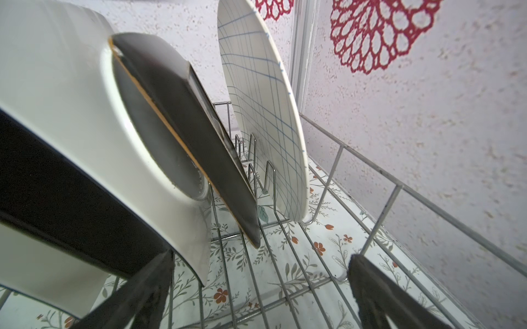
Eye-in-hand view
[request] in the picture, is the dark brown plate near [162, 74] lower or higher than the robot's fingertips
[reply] Higher.
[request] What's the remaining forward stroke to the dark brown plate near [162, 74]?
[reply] 2.4 in.
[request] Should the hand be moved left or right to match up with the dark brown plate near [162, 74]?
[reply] Left.
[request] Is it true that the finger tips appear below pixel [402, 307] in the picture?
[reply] No.
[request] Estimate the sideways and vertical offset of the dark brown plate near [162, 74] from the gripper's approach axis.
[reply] Left: 2.3 in and up: 3.2 in.
